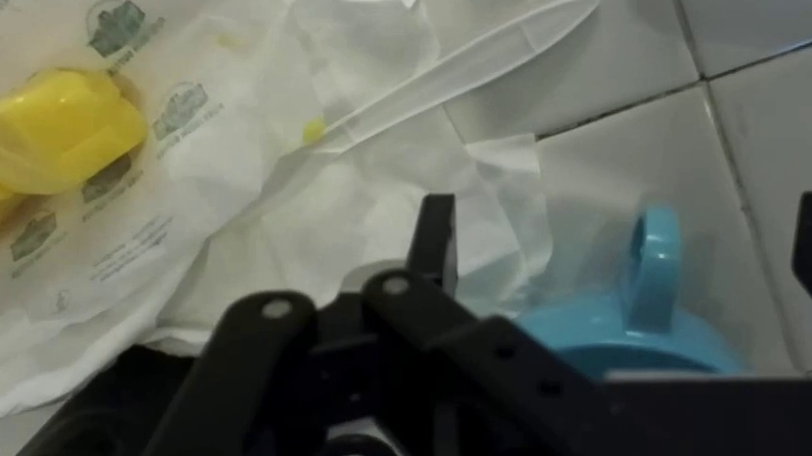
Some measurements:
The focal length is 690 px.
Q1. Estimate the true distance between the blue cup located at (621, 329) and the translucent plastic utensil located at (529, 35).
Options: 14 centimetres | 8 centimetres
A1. 8 centimetres

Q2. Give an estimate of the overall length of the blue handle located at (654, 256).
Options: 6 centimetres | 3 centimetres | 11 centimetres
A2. 3 centimetres

